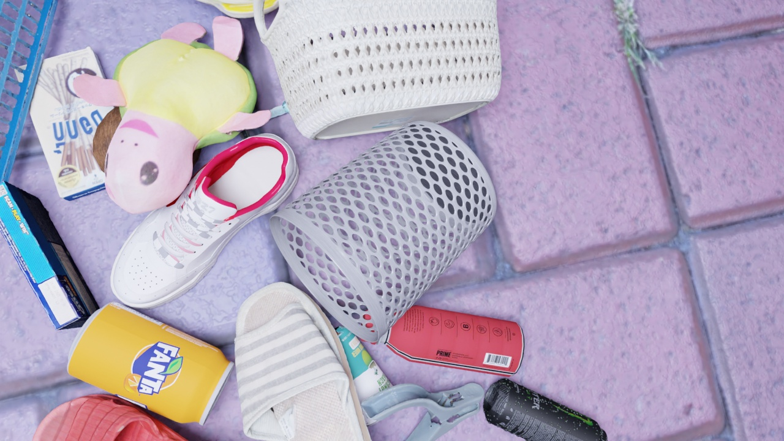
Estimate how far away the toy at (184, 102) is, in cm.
56.1
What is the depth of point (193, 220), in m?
0.53
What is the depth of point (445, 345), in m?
0.59
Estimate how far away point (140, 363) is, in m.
0.52
